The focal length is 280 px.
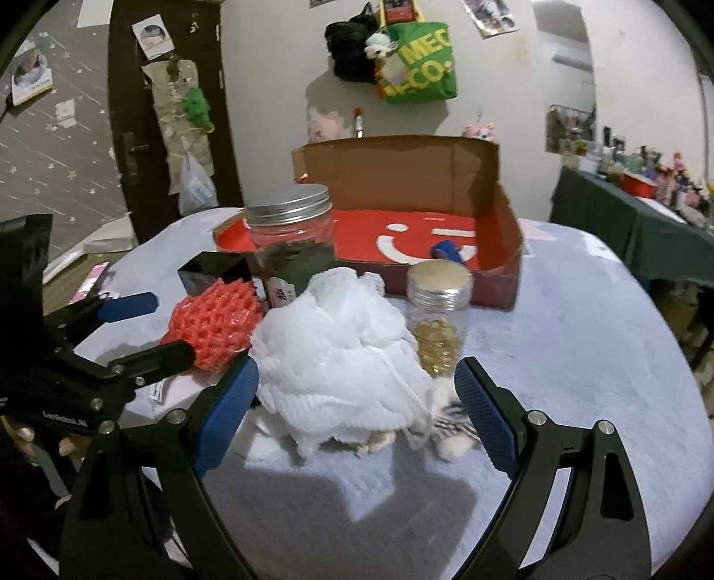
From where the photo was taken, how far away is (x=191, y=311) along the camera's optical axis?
0.160m

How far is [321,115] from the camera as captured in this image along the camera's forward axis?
122.7cm

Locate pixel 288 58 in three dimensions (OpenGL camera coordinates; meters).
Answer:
(-0.354, 1.208, -1.069)

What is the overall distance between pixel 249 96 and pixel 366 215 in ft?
4.625

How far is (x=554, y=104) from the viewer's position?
800mm

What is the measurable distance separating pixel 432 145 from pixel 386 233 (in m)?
0.174

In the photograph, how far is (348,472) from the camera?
0.131 m

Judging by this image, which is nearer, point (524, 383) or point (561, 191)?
point (524, 383)

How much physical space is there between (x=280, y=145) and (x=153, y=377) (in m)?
1.567

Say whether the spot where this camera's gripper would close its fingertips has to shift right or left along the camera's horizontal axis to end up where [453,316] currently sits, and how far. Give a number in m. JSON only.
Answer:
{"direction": "right", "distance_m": 0.057}

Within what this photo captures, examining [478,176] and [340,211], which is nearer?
[478,176]

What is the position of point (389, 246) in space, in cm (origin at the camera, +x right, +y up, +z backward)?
(4.5, 5.0, -35.9)

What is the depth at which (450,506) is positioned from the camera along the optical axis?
0.343 feet

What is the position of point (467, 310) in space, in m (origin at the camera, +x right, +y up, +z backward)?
(0.071, -0.016, -0.162)

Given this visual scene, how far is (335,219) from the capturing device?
1.569 feet

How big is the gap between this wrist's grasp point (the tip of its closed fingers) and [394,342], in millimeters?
20

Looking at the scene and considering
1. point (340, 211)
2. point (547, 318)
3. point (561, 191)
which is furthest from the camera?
point (561, 191)

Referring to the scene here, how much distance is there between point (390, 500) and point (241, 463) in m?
0.093

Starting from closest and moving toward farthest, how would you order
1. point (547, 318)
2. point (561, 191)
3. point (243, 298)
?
point (243, 298) → point (547, 318) → point (561, 191)

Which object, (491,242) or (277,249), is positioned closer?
(277,249)

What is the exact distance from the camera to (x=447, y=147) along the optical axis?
15.48 inches

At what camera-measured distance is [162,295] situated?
319 mm

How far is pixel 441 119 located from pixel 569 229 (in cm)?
94.6

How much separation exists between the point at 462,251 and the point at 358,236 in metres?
0.152

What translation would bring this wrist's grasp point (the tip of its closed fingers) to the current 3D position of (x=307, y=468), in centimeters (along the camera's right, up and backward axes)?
(-2.9, -7.2, -0.5)

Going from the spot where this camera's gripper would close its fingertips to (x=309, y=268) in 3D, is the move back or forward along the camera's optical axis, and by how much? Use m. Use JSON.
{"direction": "forward", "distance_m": 0.041}

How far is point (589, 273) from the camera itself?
10.48 inches
